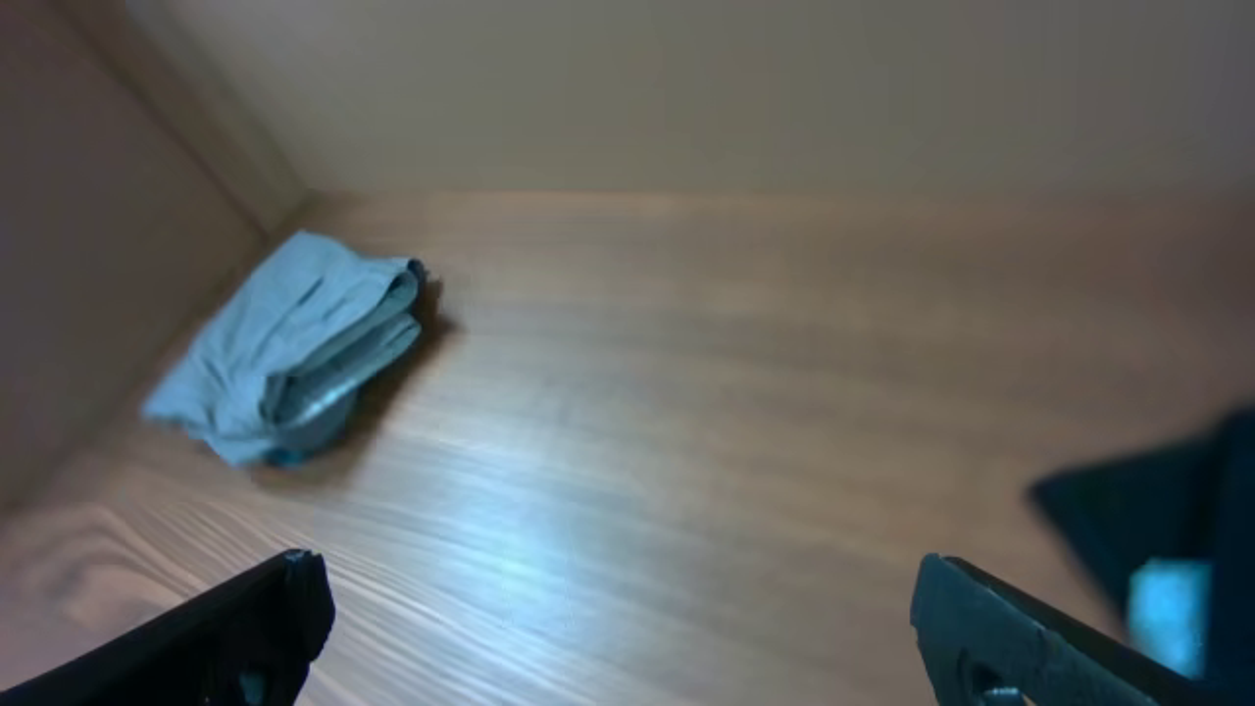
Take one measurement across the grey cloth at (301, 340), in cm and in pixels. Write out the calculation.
Physical size ≈ 25.7 cm
Endpoints: (208, 442), (377, 259)
Apparent size = √((377 − 208)² + (442 − 259)²) = 249 px
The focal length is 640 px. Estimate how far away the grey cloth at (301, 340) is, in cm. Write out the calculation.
Depth = focal length × physical size ÷ apparent size = 640 × 25.7 ÷ 249 = 66.1 cm
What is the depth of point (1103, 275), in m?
0.521
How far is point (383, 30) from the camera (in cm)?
73.0
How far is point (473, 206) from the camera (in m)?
0.878
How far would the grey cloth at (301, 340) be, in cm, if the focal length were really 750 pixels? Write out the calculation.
Depth = focal length × physical size ÷ apparent size = 750 × 25.7 ÷ 249 = 77.4 cm
